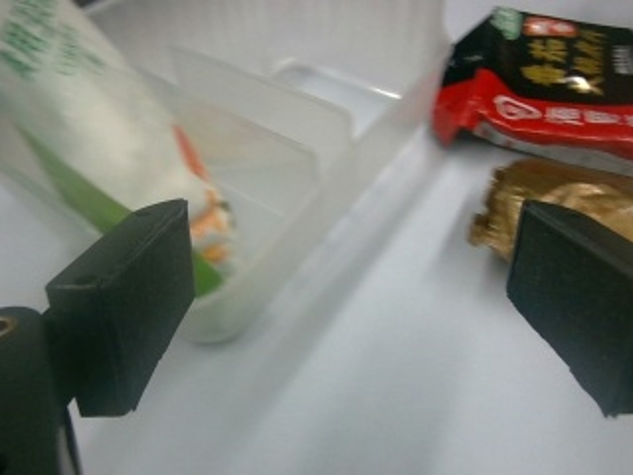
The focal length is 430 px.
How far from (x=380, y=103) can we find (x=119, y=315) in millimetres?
272

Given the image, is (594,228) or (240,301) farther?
(240,301)

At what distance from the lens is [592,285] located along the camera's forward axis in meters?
0.08

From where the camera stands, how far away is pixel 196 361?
7.69 inches

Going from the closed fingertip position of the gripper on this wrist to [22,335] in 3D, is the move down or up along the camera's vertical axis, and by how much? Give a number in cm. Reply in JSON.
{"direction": "down", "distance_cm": 1.9}

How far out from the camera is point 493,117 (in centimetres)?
24.3

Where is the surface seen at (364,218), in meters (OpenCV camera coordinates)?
(0.027, -0.011, 0.242)

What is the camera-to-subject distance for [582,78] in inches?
10.65

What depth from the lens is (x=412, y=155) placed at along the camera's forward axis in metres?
0.27

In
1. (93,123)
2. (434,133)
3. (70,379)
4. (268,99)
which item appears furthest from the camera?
(434,133)

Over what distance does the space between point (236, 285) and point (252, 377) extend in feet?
0.16

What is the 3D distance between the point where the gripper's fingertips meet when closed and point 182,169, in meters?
0.09

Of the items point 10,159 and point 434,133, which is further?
point 434,133

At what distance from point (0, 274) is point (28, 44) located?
0.467 feet

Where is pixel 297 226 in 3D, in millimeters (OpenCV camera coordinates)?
(-8, -5, 189)

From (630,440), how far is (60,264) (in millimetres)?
278

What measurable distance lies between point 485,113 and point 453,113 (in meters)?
0.02

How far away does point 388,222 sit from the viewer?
0.24 meters

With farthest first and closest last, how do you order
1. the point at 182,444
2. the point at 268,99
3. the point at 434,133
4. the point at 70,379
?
the point at 434,133 > the point at 268,99 > the point at 182,444 > the point at 70,379

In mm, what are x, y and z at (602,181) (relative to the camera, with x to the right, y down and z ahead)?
(133, -26, 196)

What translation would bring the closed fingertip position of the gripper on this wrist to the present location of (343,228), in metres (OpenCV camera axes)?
(0.008, 0.000, 0.131)

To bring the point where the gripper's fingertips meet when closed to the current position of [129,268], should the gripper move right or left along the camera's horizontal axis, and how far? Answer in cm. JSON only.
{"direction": "left", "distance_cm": 3.7}

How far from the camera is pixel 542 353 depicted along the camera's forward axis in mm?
189

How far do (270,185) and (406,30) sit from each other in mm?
138

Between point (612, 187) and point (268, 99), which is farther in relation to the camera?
point (268, 99)

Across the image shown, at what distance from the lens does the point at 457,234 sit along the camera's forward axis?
9.14 inches

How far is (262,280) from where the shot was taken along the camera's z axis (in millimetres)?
186
